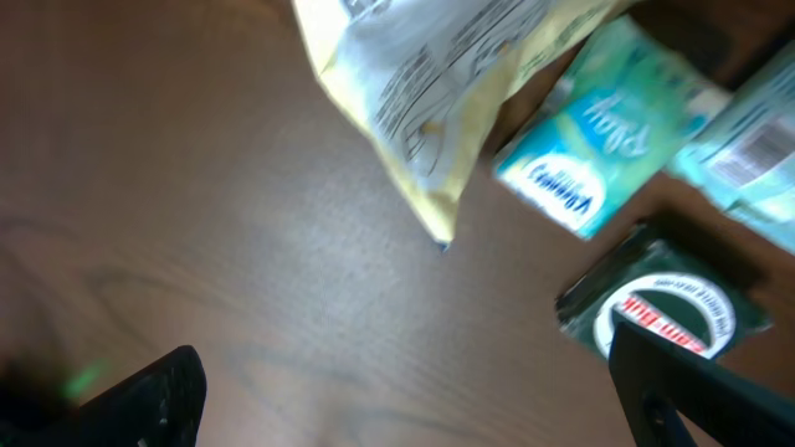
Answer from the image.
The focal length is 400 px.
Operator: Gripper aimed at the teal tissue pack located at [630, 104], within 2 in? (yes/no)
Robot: no
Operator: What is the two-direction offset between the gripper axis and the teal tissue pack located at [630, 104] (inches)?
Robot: right 3.4; up 1.9
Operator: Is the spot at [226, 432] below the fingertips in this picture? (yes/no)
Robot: yes
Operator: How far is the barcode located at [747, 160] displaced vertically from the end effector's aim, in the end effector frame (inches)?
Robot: up 1.1
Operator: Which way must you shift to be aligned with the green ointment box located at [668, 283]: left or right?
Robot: right
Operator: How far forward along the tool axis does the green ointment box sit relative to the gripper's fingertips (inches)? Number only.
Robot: 3.1
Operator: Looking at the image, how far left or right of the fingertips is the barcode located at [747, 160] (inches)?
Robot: right 5.3
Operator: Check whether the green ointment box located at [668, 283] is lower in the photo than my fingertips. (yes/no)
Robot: no
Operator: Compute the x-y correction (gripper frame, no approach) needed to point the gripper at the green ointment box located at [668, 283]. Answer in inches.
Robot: right 4.7; down 1.1
